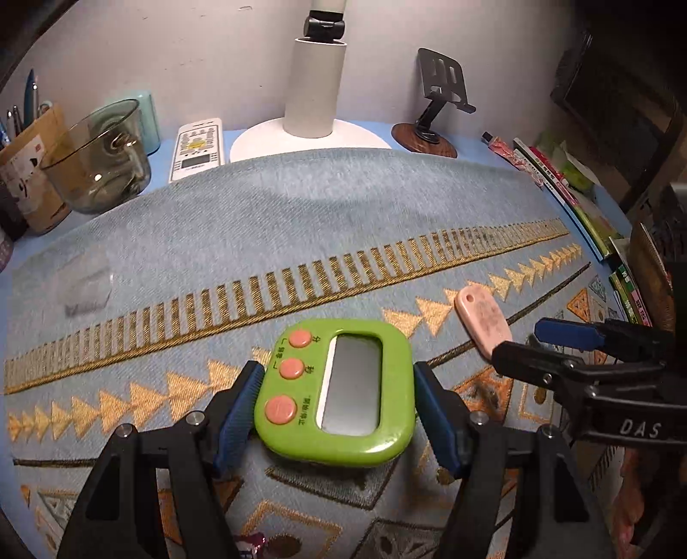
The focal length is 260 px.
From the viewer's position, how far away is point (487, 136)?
34.0 cm

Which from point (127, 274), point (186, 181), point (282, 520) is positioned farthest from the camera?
point (186, 181)

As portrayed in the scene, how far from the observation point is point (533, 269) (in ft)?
0.696

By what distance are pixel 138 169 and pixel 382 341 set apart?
209mm

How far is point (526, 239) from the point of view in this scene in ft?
0.763

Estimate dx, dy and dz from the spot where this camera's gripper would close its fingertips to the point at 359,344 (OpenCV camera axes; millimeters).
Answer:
(10, -13, -14)

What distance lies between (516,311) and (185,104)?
0.374 m

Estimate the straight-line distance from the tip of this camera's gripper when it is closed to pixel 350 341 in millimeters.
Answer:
20

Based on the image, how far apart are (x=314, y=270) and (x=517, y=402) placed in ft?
0.557

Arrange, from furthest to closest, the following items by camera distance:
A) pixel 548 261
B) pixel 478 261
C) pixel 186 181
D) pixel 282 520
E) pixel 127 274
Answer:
pixel 548 261, pixel 478 261, pixel 186 181, pixel 127 274, pixel 282 520

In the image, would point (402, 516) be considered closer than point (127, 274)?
Yes

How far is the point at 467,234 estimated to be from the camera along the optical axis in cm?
20.6

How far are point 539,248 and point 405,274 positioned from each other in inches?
7.76

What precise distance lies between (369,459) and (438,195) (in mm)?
212

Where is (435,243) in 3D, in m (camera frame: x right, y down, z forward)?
(0.076, -0.041, 0.191)

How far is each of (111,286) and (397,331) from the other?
18.5 cm

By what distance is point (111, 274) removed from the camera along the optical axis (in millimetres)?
136

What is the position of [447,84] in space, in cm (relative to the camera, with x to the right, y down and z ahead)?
(13.2, -25.2, 21.8)

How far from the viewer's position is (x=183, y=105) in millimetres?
188

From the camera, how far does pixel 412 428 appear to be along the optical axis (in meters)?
0.087

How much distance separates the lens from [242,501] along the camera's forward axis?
3.80 inches

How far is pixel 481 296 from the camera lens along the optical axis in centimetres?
17.1

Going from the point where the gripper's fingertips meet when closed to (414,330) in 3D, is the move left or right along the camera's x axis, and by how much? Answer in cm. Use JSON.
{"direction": "right", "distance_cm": 4.9}

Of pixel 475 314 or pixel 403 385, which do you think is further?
pixel 475 314

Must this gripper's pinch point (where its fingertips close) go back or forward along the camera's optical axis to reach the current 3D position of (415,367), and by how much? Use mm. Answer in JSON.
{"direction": "back", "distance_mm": 23}

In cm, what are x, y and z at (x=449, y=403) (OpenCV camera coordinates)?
(4.0, 3.9, 8.3)

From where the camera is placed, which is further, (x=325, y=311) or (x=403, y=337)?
(x=325, y=311)
